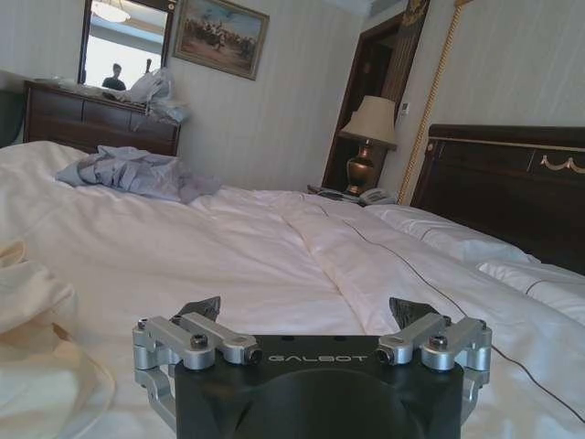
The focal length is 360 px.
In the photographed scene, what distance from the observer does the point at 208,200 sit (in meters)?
1.330

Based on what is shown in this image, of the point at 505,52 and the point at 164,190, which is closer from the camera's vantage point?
the point at 164,190

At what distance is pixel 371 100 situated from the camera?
251.9 centimetres

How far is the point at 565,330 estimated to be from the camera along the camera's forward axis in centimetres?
62.8

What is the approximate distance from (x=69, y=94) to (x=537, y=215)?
318.1 cm

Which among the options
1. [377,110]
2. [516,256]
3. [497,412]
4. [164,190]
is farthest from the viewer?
[377,110]

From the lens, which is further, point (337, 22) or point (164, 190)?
point (337, 22)

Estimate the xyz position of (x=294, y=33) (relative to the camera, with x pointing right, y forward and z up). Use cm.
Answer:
(5.8, 350.6, 185.5)

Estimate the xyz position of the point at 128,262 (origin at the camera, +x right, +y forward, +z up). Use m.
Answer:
(-0.298, 0.662, -0.074)

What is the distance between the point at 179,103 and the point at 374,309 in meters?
2.956

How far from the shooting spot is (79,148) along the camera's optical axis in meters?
2.884

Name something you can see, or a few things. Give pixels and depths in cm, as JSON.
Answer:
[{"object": "clothes", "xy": [26, 311], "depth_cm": 37.0}]

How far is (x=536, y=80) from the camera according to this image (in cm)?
164.5

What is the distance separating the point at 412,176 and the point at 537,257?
1.074 metres

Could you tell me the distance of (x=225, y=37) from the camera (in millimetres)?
3356

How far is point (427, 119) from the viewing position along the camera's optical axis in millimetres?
2373

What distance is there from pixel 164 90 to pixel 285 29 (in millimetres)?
1372

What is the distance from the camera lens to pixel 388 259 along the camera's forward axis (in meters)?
0.848
